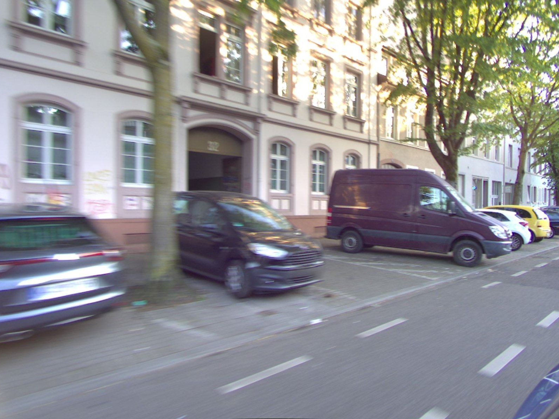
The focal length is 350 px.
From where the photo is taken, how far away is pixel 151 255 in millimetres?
5574

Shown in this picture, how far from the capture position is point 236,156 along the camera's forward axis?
12.9m

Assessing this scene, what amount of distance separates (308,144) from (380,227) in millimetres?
5160

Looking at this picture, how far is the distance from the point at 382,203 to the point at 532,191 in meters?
33.4

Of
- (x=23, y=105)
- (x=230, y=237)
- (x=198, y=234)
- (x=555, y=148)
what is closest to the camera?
(x=230, y=237)

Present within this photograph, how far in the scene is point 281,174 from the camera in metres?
14.2

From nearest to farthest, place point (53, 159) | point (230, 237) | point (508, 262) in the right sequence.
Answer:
1. point (230, 237)
2. point (53, 159)
3. point (508, 262)

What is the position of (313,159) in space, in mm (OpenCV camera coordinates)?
(1446, -2040, 14683)

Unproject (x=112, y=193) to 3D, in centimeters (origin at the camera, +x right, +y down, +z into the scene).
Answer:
(-452, -41, 935)

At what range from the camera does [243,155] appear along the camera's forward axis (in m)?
12.7

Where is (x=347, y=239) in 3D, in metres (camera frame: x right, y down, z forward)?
(2.17, 0.92, 11.04)

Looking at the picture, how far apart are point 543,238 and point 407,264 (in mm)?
11403

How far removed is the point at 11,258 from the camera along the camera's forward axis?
311 cm

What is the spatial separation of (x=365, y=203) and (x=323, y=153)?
17.4 ft

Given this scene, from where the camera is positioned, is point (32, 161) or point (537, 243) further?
point (537, 243)

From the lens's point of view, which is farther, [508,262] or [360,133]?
[360,133]

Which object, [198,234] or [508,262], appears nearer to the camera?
[198,234]

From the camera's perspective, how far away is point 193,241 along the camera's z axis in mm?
6456

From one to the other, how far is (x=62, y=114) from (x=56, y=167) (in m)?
1.41

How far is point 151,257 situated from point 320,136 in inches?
412

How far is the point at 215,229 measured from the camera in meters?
5.96

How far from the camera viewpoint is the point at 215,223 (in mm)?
5971

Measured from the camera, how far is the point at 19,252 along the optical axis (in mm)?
3054
